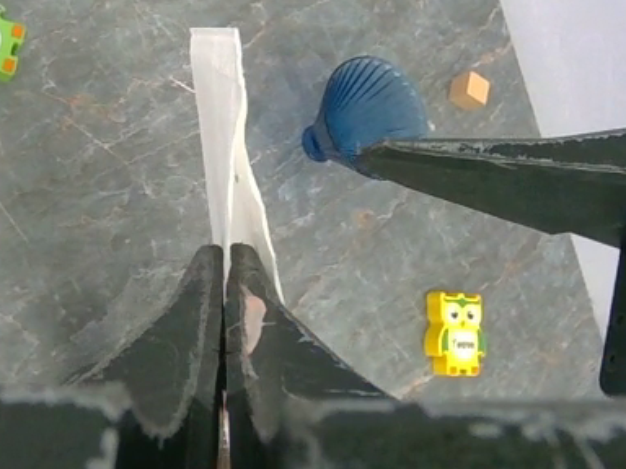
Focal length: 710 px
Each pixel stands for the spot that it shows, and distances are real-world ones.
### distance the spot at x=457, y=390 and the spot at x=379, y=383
0.087 m

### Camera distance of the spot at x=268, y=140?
0.564 m

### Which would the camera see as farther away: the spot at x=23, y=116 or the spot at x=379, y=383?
the spot at x=379, y=383

